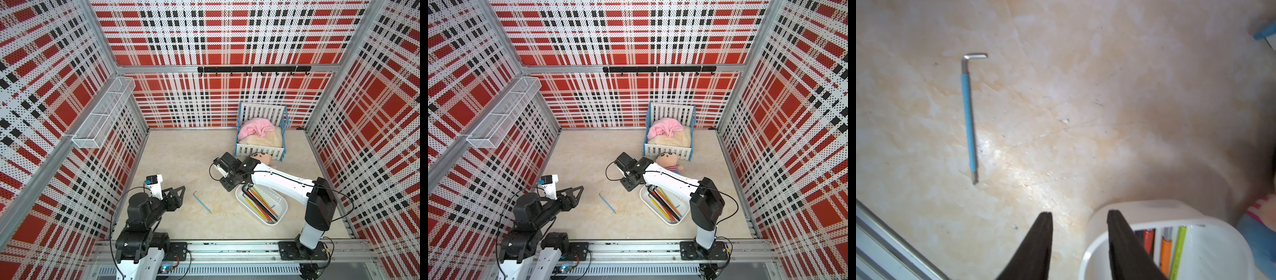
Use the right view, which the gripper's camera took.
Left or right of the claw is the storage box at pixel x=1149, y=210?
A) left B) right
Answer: B) right
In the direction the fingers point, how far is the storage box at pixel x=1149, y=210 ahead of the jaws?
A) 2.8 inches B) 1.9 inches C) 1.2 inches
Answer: A) 2.8 inches
